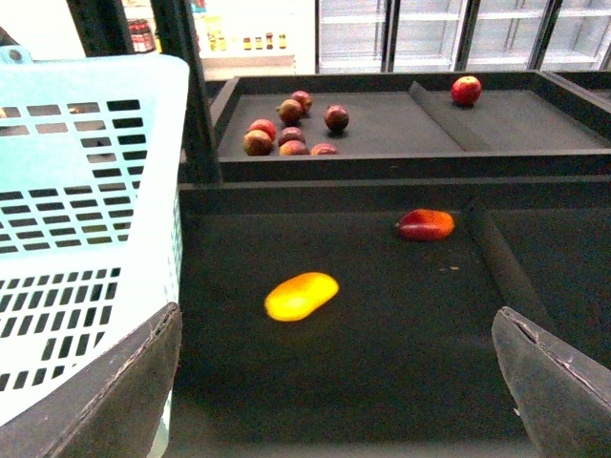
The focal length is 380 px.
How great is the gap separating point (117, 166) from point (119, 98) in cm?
6.3

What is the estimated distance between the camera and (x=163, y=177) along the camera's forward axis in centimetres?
20.9

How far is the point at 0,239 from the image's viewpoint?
0.376m

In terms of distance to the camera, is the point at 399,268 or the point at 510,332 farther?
the point at 399,268

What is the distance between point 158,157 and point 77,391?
0.572ft

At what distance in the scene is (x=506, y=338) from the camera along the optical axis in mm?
94

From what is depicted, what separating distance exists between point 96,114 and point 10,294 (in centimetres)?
20.3

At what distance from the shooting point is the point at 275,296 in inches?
22.09

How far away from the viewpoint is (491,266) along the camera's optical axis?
26.54 inches

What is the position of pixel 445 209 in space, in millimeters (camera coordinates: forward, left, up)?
(806, -296, 52)

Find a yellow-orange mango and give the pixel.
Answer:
[301, 295]

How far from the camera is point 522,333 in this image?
0.288 feet

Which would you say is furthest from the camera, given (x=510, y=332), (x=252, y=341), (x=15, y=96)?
(x=252, y=341)

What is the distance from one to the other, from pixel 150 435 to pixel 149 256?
102mm

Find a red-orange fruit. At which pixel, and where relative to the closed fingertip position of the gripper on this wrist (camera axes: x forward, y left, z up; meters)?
[427, 224], offset (0.625, -0.224, 0.040)

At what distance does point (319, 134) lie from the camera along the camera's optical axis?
1.133 metres

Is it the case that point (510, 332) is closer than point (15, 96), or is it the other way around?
point (510, 332)

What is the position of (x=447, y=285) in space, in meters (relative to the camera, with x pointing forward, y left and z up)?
(0.659, -0.246, -0.091)

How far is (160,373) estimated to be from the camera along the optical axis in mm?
87

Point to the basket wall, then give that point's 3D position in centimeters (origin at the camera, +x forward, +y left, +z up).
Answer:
(87, 219), at (37.6, 21.7, 1.4)
